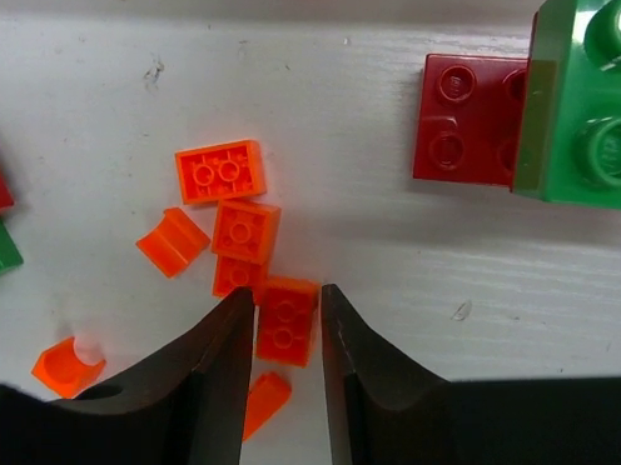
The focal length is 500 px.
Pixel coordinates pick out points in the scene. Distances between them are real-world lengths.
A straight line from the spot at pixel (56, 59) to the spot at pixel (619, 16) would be 6.2 inches long.
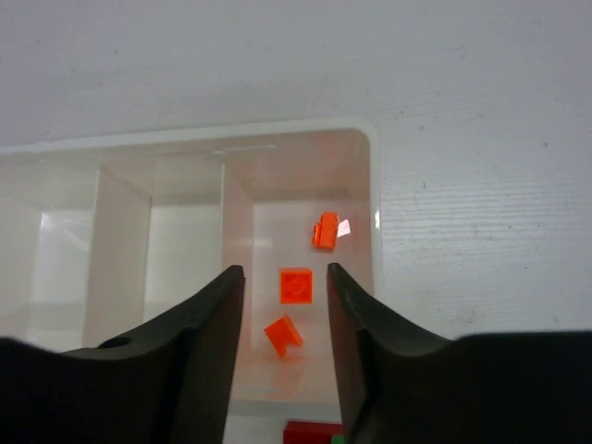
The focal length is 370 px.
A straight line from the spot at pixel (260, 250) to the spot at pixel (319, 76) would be 5.8 inches long.
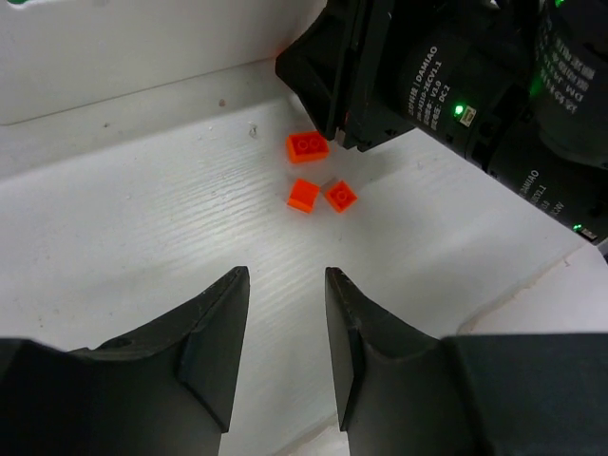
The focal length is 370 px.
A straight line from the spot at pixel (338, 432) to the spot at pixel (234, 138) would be 7.3 inches long.
